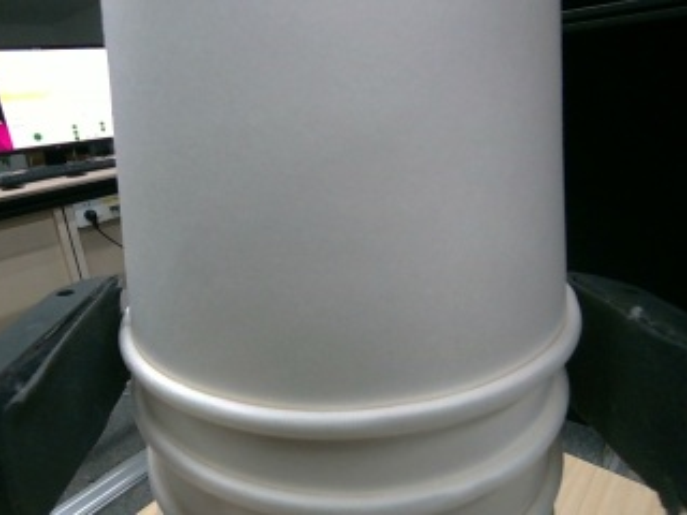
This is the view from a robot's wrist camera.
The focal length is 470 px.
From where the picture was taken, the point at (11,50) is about 4.9 ft away.
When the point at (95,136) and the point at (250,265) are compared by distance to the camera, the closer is the point at (250,265).
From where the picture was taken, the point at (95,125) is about 5.6 ft away.
